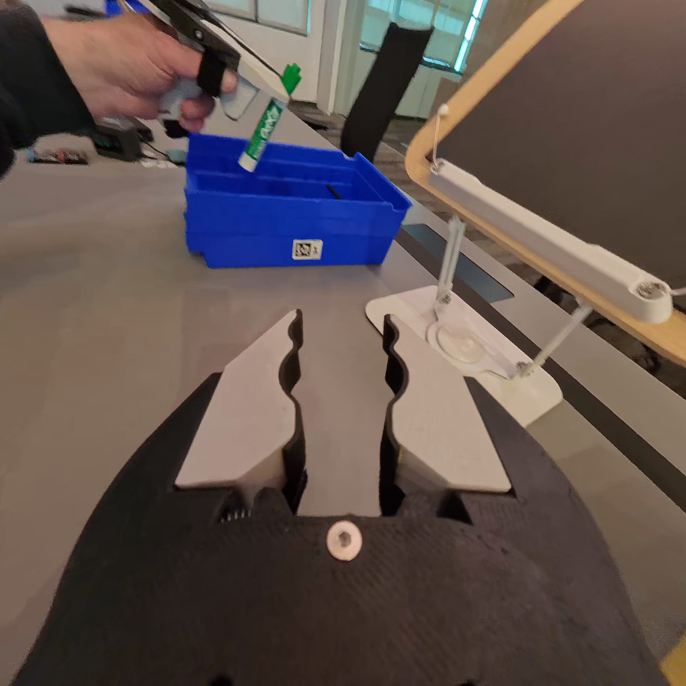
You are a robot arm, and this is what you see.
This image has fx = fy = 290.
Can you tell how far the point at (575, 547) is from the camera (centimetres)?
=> 5.2 cm
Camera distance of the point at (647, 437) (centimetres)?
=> 32.8 cm
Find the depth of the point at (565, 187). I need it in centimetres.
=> 22.0 cm
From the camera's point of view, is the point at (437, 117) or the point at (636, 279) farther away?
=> The point at (437, 117)
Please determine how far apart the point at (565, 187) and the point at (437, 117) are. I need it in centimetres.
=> 16.6 cm
